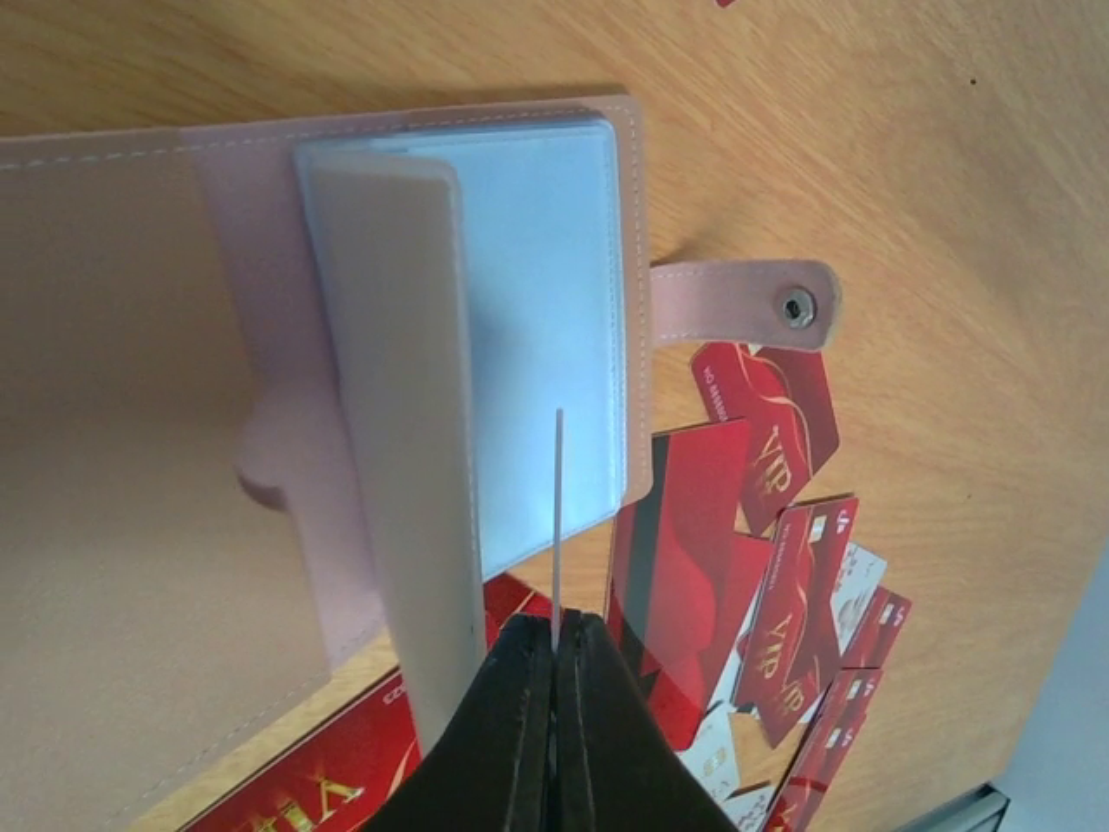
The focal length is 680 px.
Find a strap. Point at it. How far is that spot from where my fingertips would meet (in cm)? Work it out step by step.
Where the fingertips would meet: at (553, 651), depth ≈ 9.5 cm
Strap: at (752, 302), depth ≈ 16.3 cm
Ahead = object depth - fingertip depth = 16.3 - 9.5 = 6.8 cm
Right of the fingertips ≈ 4.8 cm
Down from the fingertips ≈ -6.0 cm
Straight-line distance = √(ahead² + right² + down²) = √(6.8² + 4.8² + (-6.0)²) = 10.3 cm
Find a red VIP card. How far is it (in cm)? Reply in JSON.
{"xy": [791, 663], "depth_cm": 28.8}
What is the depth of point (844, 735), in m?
0.348
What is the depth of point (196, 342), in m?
0.114
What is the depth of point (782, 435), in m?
0.235
